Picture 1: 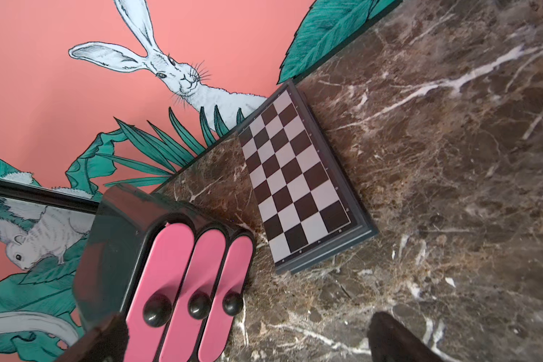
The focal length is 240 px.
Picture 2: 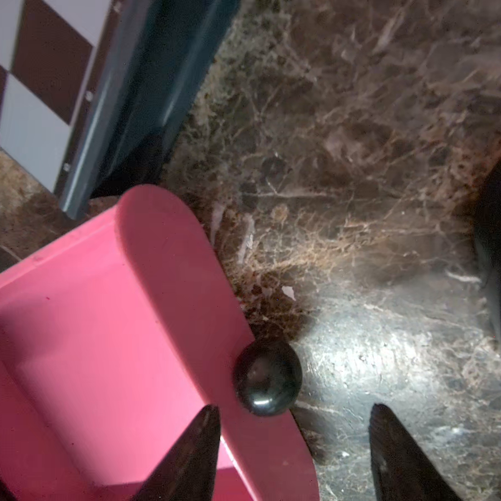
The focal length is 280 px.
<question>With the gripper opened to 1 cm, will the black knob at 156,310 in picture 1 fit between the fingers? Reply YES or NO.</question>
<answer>NO.</answer>
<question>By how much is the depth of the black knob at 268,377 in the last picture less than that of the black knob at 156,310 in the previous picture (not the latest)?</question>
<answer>15.2 cm.</answer>
